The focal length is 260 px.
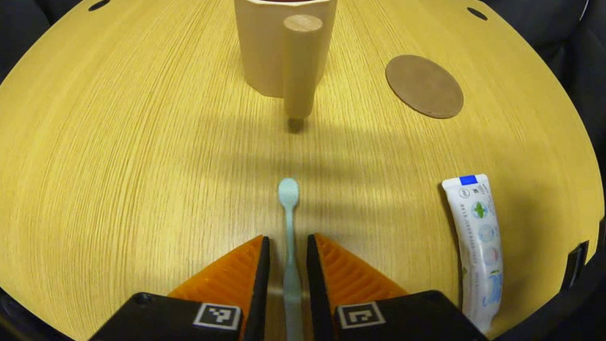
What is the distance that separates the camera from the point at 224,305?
0.246 feet

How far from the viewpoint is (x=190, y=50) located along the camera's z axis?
8.75 inches

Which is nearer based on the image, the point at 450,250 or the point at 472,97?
the point at 450,250

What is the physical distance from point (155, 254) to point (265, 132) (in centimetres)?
13.4

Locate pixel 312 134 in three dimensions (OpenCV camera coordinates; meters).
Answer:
(0.007, -0.032, 0.194)

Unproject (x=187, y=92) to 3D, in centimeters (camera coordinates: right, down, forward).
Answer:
(-10.5, -7.8, 20.0)

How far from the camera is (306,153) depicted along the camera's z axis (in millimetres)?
187

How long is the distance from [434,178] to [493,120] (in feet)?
0.447

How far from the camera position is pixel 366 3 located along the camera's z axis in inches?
11.52

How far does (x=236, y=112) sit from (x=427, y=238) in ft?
0.622

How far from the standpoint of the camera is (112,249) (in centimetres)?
14.1

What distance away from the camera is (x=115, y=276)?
133 mm

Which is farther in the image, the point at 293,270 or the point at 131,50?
the point at 131,50

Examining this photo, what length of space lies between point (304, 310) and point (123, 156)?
190 mm

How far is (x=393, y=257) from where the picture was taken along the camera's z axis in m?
0.162

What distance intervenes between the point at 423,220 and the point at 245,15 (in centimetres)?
21.1

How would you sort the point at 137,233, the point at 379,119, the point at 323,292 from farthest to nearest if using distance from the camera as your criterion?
1. the point at 379,119
2. the point at 137,233
3. the point at 323,292

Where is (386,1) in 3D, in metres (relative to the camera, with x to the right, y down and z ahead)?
(0.144, -0.307, 0.309)

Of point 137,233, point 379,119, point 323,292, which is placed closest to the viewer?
point 323,292

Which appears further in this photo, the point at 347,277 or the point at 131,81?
the point at 131,81

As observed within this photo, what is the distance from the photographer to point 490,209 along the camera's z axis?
15.9 cm

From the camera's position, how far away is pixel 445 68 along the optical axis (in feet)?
0.818

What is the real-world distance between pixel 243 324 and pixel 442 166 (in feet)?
0.640
